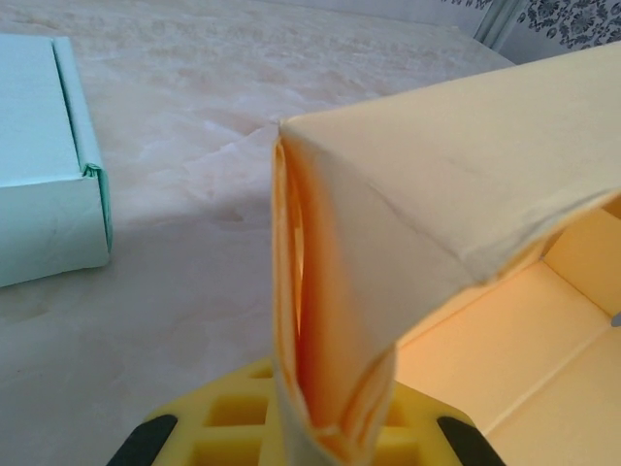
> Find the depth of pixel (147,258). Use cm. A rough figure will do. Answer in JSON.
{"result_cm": 15}
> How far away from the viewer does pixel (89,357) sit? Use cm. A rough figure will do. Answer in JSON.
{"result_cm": 12}
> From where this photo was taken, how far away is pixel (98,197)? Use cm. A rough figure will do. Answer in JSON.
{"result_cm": 12}
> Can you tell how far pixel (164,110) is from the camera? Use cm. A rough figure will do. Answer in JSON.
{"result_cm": 23}
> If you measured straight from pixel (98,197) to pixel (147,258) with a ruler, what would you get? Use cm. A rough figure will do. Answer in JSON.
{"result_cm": 4}
